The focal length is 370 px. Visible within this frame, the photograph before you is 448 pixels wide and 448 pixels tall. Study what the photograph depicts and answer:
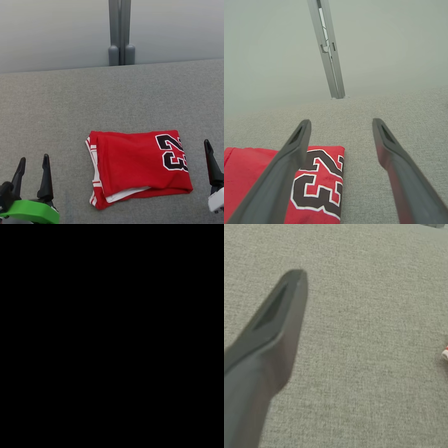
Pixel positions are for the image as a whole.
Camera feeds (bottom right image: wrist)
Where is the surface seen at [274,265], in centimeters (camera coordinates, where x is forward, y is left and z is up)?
(31.8, 5.3, 6.1)

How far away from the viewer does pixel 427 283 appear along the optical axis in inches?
13.34

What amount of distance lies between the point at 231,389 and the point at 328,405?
163mm

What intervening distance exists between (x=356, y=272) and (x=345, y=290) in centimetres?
3.1

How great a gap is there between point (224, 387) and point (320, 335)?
19.5 cm

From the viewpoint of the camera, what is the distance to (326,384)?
0.242m

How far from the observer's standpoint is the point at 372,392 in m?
0.243

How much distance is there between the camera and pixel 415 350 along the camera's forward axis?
27.3 cm

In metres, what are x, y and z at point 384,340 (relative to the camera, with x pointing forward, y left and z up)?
(0.275, -0.036, -0.003)

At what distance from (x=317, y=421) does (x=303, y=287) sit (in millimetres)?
140

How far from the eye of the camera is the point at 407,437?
0.227 m

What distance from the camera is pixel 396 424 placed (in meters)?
0.231

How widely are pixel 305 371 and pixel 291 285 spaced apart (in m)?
0.155

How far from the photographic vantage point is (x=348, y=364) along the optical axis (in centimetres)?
25.5

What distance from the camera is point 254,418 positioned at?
77 millimetres

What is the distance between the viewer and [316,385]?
24.0 cm

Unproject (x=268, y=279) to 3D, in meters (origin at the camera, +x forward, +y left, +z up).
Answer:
(0.304, 0.055, 0.047)

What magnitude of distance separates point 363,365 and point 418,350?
46 millimetres
